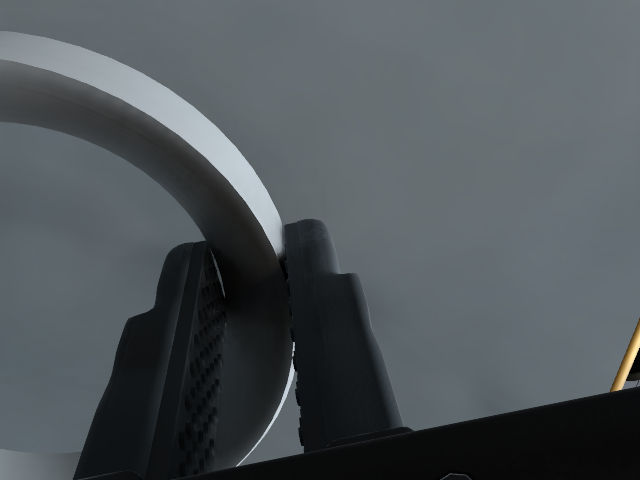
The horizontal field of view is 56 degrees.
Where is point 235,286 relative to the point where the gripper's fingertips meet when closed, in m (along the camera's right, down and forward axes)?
(-0.004, 0.005, -0.005)

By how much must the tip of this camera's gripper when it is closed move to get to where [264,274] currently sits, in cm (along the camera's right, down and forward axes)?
(0.4, 0.1, -1.5)

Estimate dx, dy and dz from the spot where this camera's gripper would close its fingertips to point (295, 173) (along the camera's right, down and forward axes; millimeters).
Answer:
(9, -28, 40)

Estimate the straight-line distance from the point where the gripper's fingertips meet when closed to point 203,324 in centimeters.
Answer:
3.1

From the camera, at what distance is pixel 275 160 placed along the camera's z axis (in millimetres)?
190

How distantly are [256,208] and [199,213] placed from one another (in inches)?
0.64

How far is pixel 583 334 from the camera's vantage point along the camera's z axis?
0.762 ft

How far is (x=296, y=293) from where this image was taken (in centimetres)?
11.8

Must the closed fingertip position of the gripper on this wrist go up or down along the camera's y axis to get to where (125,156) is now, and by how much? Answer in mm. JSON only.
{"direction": "up", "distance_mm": 25}

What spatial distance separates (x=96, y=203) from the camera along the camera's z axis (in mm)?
191

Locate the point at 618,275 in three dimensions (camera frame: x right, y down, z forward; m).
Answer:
(0.109, 0.013, 0.221)

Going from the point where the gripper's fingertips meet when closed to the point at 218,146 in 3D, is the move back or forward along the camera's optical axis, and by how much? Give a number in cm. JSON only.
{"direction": "back", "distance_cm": 2.4}

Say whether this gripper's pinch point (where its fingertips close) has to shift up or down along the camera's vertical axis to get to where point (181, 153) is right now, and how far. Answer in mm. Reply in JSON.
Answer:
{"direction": "up", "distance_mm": 24}

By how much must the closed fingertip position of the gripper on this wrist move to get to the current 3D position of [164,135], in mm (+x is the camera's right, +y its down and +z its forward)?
(-14, -27, -33)

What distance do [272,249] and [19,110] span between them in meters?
0.059

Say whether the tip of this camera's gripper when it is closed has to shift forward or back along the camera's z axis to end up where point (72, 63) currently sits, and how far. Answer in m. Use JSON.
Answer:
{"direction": "back", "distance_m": 0.037}

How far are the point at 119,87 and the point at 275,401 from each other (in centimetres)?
8.3

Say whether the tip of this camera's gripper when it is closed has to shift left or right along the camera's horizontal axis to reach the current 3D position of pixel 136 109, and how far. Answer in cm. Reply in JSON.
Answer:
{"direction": "left", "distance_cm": 1.9}

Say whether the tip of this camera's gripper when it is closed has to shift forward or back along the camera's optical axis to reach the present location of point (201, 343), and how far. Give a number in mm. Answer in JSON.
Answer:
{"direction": "back", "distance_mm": 37}

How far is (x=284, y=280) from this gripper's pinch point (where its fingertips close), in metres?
0.019
